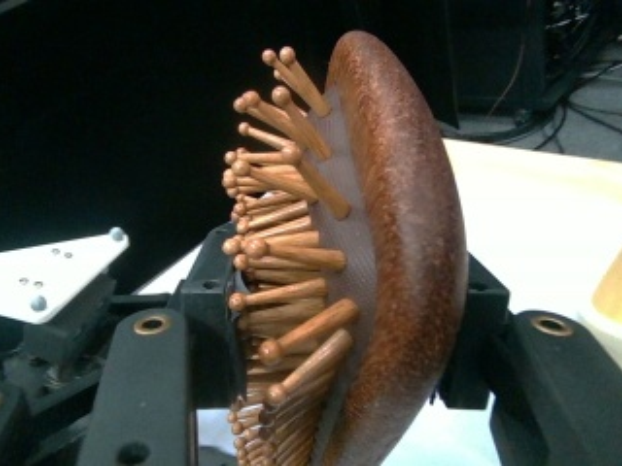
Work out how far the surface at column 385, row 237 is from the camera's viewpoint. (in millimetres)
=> Roughly 62 mm.
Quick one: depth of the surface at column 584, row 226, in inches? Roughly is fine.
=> Roughly 15 in.
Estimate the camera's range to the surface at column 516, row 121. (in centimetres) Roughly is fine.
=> Roughly 162 cm.
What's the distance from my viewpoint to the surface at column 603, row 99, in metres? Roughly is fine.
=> Roughly 1.57 m.
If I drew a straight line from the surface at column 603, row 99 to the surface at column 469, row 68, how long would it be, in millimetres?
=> Roughly 485 mm.
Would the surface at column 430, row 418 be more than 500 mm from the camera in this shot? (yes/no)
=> No.
